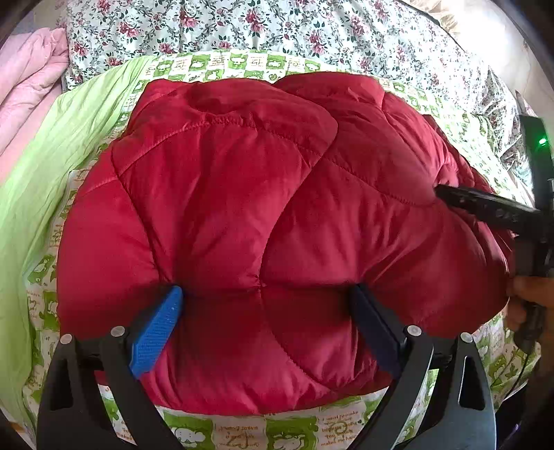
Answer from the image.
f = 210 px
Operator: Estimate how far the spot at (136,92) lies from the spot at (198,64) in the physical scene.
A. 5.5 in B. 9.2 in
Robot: A
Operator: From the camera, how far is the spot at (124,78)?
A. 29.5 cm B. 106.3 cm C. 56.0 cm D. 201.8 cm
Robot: A
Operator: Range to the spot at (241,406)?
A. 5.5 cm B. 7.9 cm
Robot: B
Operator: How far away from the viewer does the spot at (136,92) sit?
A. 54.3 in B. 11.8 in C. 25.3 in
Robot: B
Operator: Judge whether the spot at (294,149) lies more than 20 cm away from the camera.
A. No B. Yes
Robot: A
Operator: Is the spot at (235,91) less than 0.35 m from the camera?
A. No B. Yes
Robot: B
